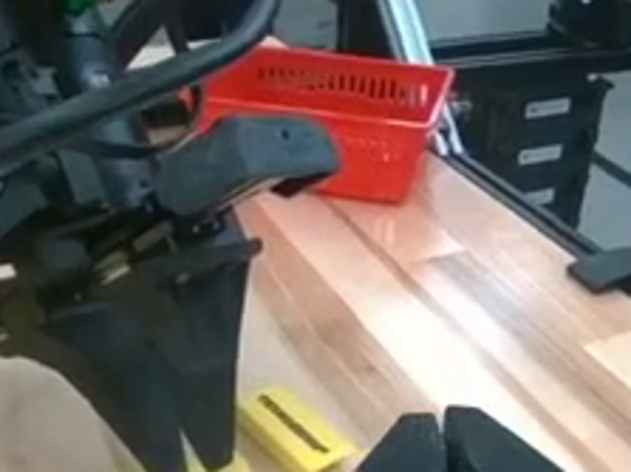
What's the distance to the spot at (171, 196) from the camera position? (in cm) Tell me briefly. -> The spot at (171, 196) appears at a camera distance of 30 centimeters.
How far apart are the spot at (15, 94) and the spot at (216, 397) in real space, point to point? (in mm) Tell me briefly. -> The straight-line distance between the spot at (15, 94) and the spot at (216, 397) is 126 millimeters.
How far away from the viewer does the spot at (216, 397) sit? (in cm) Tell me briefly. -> Relative to the camera, the spot at (216, 397) sits at a depth of 34 centimeters.
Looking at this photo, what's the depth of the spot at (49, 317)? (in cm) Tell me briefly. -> The estimated depth of the spot at (49, 317) from the camera is 33 centimeters.
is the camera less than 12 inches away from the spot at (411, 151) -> no
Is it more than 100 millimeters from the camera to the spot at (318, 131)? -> yes
